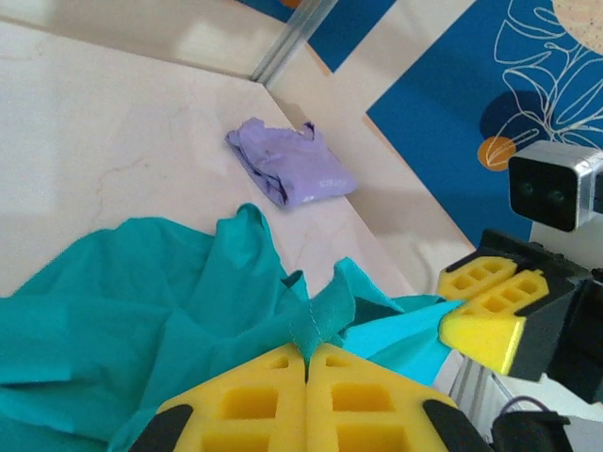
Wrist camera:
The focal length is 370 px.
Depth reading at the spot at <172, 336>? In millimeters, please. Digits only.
296
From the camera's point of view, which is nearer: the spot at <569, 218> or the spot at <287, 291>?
spot at <569, 218>
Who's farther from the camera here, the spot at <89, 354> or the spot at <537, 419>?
spot at <537, 419>
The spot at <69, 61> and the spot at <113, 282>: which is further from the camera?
spot at <69, 61>
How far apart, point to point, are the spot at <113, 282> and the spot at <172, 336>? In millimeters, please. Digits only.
75
